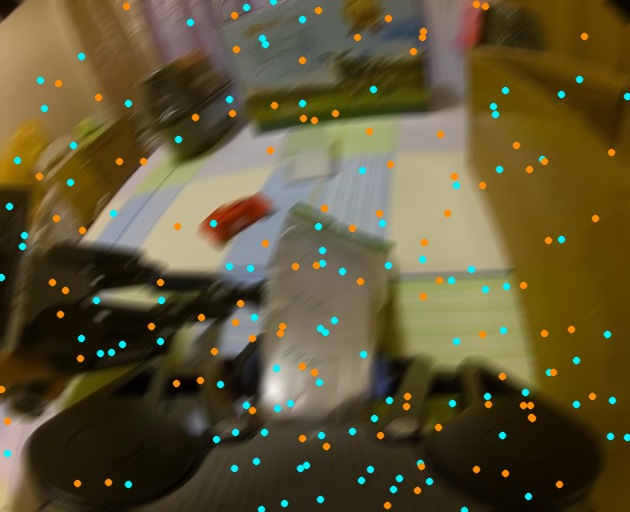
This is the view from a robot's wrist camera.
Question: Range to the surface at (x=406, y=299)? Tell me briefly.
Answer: 7.6 in, roughly.

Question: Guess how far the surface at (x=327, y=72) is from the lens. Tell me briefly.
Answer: The depth is 13.1 in.

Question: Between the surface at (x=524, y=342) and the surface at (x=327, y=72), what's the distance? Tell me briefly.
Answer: Just about 15.1 in.

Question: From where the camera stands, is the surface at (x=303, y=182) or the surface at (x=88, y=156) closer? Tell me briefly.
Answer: The surface at (x=303, y=182) is nearer the lens.

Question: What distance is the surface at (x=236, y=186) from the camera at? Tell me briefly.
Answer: Depth: 13.5 in.

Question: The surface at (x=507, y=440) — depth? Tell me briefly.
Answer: That's 1.8 in.

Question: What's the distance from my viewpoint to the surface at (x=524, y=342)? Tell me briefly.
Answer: I'd estimate 5.8 in.

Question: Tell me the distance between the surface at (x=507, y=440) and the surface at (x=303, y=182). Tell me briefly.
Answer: Around 11.9 in.

